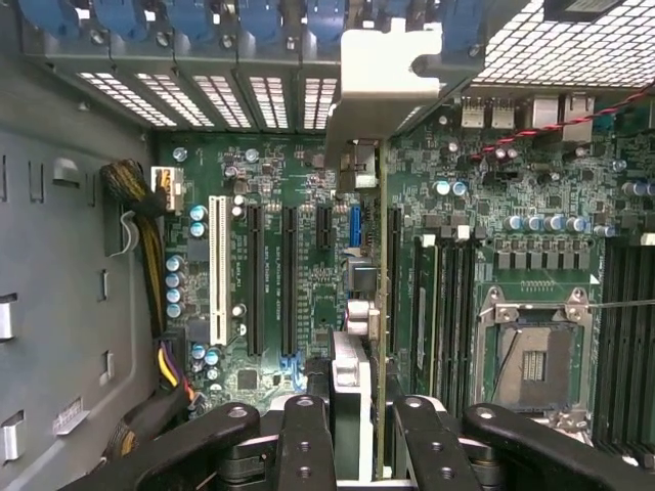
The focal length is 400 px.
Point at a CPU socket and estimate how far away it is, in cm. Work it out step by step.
Pixel: (532, 360)
Endpoints: (476, 349), (590, 351)
Apparent span = sqrt((590 - 476)^2 + (351 - 349)^2) = 114 px
Physical span ≈ 7.7 cm
Depth = focal length * physical span / apparent span = 400 * 7.7 / 114 = 27.0 cm
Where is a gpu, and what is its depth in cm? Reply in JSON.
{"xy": [380, 307], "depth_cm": 13.1}
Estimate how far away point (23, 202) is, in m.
0.129
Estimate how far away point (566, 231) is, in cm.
25.3
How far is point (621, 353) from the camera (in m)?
0.258
